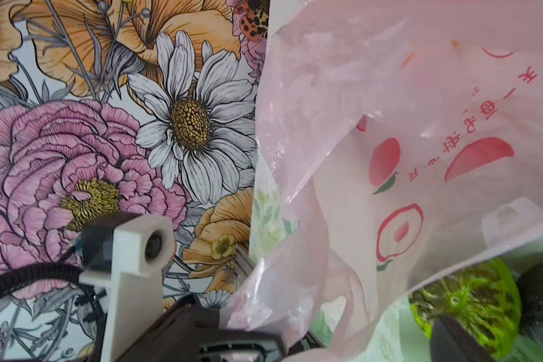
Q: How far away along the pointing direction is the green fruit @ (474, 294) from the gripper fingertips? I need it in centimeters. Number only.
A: 8.1
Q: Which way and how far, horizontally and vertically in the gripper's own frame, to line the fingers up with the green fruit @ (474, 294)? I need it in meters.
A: 0.109 to the right, 0.080 down
